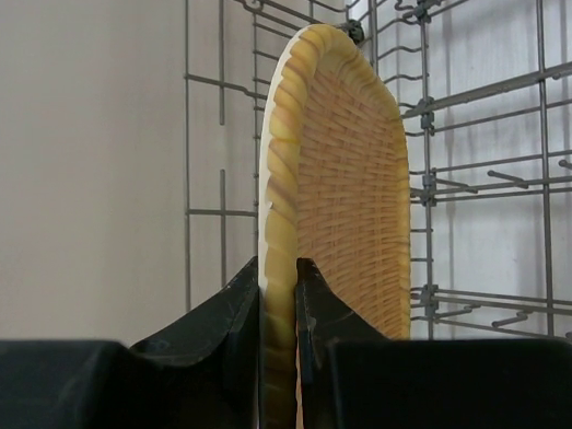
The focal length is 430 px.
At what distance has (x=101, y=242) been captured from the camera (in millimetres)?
376

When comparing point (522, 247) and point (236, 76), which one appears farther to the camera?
point (236, 76)

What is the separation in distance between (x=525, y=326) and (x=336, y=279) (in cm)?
26.4

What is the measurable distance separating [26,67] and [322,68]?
29.8 centimetres

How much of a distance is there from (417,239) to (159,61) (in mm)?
308

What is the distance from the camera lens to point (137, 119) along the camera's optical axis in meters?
0.400

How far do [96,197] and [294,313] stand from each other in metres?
0.316

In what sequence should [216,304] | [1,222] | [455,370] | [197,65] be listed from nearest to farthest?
[455,370] < [216,304] < [1,222] < [197,65]

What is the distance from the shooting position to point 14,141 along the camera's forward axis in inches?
13.48

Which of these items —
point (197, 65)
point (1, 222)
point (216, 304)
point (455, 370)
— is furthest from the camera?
point (197, 65)

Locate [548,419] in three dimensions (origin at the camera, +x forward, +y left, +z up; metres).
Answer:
(0.030, -0.019, -0.015)

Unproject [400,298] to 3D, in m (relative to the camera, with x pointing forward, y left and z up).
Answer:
(0.243, -0.066, -0.048)

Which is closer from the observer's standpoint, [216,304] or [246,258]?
[216,304]

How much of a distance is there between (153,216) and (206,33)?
0.178m

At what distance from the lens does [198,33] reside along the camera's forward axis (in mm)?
404

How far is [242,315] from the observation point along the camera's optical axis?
0.092 meters

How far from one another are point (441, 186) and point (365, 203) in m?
0.253

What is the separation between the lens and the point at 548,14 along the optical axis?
0.362m

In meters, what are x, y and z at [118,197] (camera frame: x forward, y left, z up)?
(0.387, 0.149, 0.015)

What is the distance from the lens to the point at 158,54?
415 mm

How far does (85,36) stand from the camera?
0.376 meters

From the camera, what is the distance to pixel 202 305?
9.9 centimetres

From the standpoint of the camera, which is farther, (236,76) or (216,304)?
(236,76)
